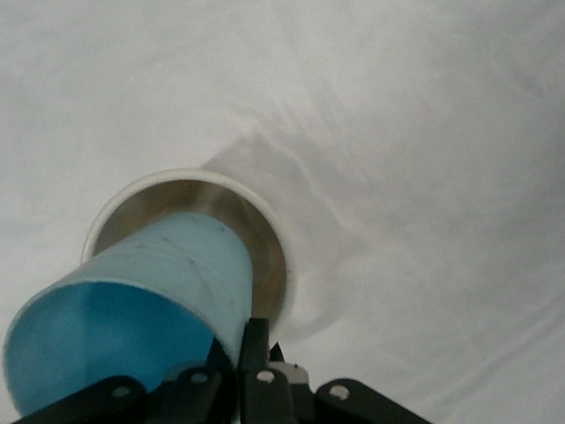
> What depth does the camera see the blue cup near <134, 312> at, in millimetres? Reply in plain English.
The distance from the camera to the blue cup near <134, 312> is 195 millimetres.
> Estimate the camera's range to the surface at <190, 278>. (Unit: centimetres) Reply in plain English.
Measured from the camera, the surface at <190, 278> is 14.0 centimetres away.
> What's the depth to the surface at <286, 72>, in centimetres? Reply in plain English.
From where the picture was taken, the surface at <286, 72> is about 26.1 centimetres away.
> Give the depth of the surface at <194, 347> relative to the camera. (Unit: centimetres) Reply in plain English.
The camera is separated from the surface at <194, 347> by 19.5 centimetres.
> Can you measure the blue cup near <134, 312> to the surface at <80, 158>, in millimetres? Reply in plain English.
A straight line from the blue cup near <134, 312> to the surface at <80, 158> would be 116 millimetres long.
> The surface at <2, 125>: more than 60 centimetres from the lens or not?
No
